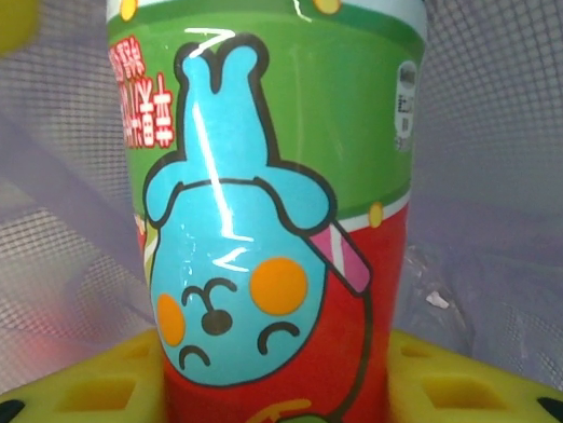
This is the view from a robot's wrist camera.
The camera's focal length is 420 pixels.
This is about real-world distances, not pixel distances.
How far is point (x=335, y=399) located from point (x=271, y=169)? Round it. Tell me briefly.
=> About 4 cm, straight-line.
Which one is closer up, point (x=4, y=69) or point (x=271, y=169)? Tell me briefly.
=> Point (x=271, y=169) is closer.
How far into the scene is point (x=384, y=22), counting from the camera? Round it. Tell me briefly.
=> I'd estimate 6 cm.
please estimate depth for point (x=262, y=283)
Round it. Tell me briefly.
=> It's about 6 cm away.
What is the direct line distance between point (x=384, y=22) and point (x=262, y=283)? Round it. Tell me briefly.
=> 4 cm or so.
